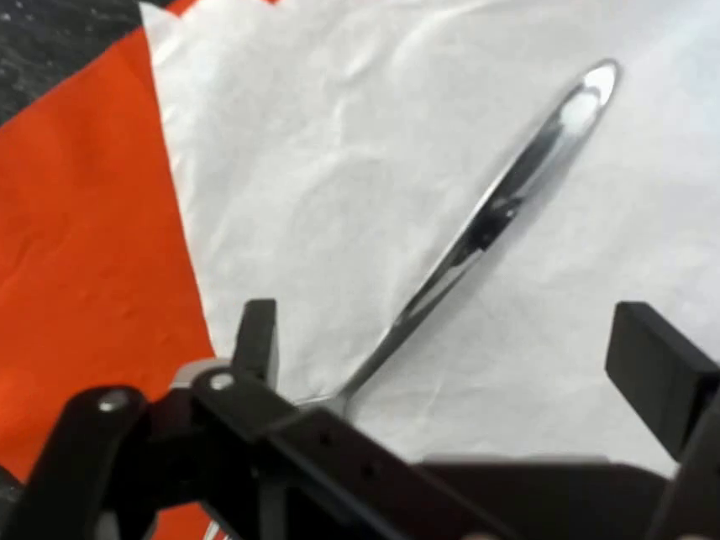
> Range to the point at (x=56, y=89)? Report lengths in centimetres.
About 17.1 centimetres from the camera.
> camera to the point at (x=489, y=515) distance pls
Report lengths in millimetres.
Roughly 79 millimetres.
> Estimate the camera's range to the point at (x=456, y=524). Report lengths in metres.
Close to 0.074 metres.
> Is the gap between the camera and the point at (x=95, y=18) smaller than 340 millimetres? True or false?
True
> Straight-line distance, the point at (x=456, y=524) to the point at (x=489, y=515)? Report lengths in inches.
Somewhere around 0.3 inches.
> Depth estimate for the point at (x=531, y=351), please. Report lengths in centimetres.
About 19.9 centimetres.
